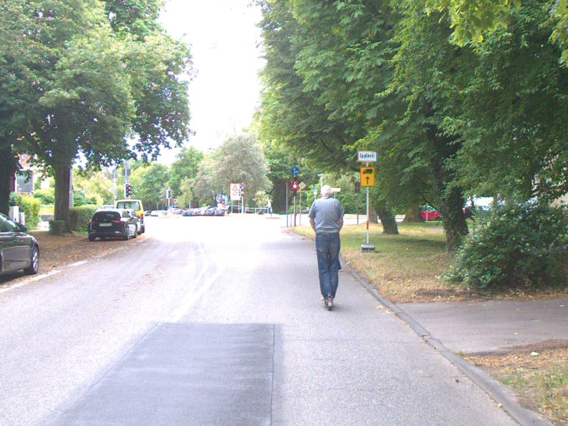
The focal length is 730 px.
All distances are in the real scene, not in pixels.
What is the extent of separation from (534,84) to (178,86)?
892 inches

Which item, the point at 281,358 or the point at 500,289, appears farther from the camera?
the point at 500,289

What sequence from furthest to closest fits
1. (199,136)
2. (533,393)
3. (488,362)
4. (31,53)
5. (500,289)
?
(199,136) → (31,53) → (500,289) → (488,362) → (533,393)

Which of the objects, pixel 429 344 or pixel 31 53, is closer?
pixel 429 344

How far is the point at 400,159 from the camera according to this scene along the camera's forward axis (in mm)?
23309

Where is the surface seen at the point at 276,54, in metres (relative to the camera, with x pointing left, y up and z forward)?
(0.31, 6.39, 31.05)

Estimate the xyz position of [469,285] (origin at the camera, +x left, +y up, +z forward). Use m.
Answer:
(-3.09, -1.15, 12.17)

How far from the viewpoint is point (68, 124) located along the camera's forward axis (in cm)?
2576

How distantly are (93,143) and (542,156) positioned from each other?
18.0 m

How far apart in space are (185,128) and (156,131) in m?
4.49

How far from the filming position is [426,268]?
1592 centimetres

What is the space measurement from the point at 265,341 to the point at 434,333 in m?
2.26

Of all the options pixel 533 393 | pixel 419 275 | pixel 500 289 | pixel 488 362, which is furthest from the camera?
pixel 419 275

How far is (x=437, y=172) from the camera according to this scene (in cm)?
1810

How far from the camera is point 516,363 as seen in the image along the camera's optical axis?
25.2ft

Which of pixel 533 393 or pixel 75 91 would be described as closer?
pixel 533 393

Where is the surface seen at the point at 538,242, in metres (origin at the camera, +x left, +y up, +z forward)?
(-4.31, -0.47, 12.40)

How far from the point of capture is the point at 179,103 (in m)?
33.0

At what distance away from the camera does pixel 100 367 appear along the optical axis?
7.25m

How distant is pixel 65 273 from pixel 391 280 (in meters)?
7.77

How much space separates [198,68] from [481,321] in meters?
27.4

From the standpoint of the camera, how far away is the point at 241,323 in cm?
1000

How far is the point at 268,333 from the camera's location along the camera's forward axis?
910 centimetres
